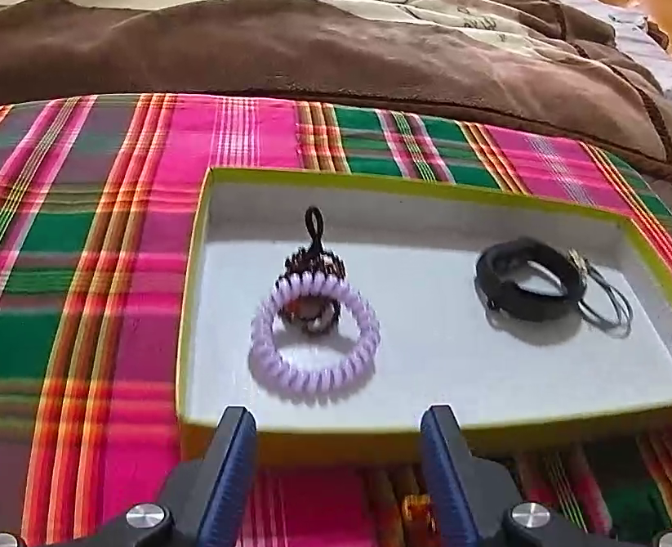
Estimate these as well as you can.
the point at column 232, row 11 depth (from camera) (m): 0.707
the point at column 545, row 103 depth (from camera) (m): 0.785
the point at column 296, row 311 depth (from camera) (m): 0.226
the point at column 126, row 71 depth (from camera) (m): 0.583
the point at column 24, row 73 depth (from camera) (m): 0.535
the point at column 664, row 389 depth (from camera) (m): 0.235
